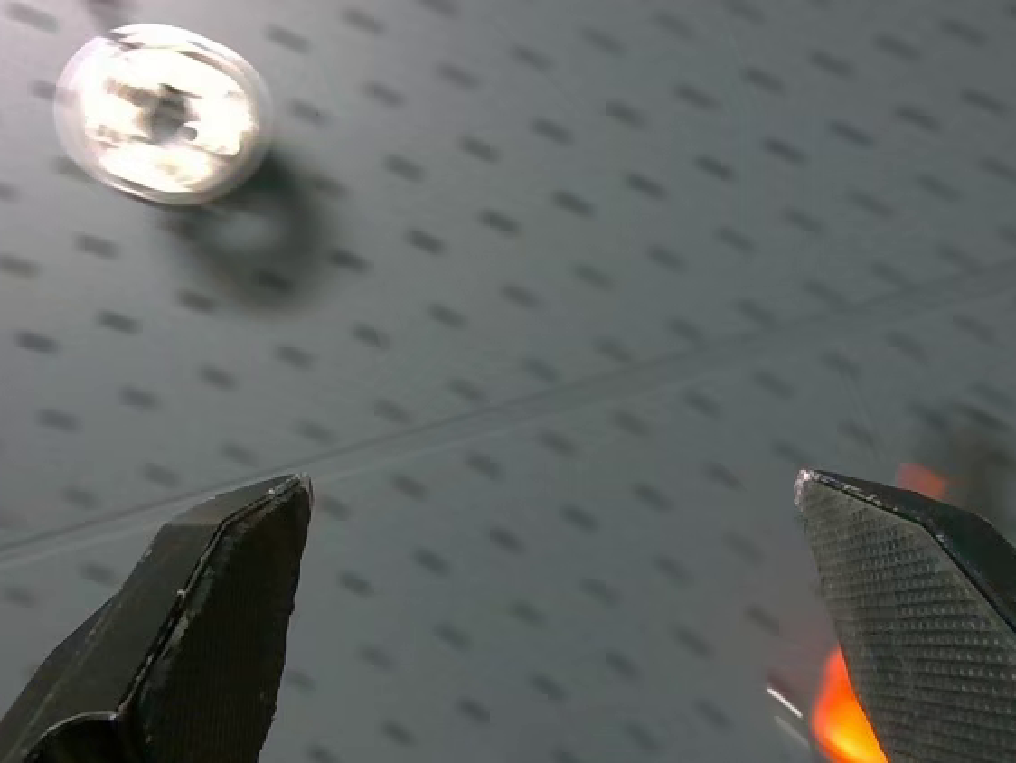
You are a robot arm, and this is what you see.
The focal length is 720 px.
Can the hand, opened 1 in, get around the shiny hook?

No.

